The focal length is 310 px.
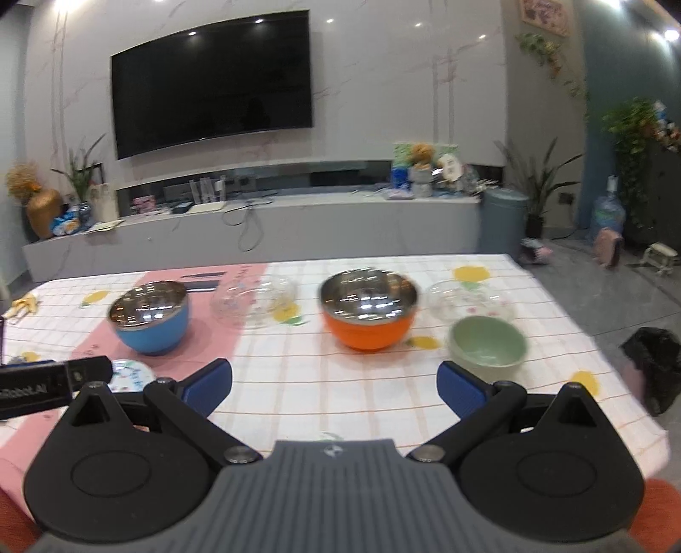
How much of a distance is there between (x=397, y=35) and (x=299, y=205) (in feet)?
3.826

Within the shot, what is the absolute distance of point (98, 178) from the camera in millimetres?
1625

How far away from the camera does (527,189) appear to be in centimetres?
167.5

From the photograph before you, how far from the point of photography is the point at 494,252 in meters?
1.524

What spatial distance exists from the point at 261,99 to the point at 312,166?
1.638ft

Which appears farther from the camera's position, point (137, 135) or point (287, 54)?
point (137, 135)

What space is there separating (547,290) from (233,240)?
5.285 ft

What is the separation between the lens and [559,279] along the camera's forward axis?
4.594 feet

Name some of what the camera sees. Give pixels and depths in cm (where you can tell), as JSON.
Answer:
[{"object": "orange bowl", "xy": [368, 311]}, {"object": "green bowl", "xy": [487, 347], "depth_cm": 36.0}]

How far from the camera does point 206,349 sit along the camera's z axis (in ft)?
1.359

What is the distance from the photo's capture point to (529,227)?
5.363 feet

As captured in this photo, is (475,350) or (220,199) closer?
(475,350)

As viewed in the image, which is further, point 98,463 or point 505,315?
point 505,315

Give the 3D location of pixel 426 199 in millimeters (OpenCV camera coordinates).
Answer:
(486, -464, 1607)

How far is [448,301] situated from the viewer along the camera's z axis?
1.655ft

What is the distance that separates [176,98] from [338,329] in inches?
68.49

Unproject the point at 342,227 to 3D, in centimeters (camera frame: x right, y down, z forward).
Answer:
(4.0, -30.5, 162.7)

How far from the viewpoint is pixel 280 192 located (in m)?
1.790
